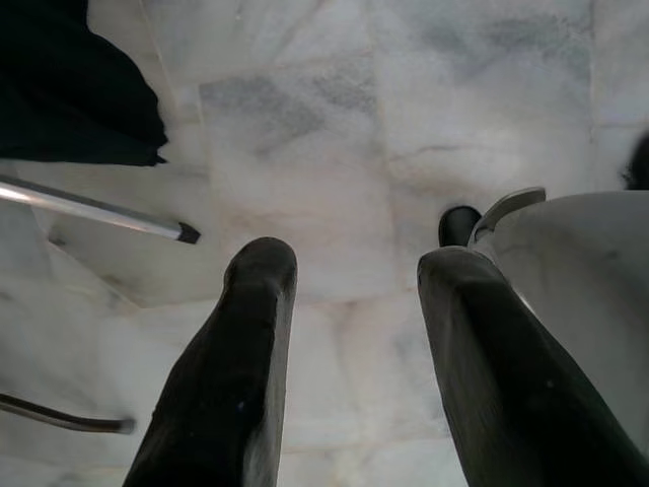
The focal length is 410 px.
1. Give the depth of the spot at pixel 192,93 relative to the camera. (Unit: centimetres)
62.5 cm.
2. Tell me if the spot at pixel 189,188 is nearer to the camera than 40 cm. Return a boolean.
False
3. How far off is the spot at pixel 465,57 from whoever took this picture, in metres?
0.563 m.
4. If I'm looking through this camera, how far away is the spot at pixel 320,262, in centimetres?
63.8 cm.
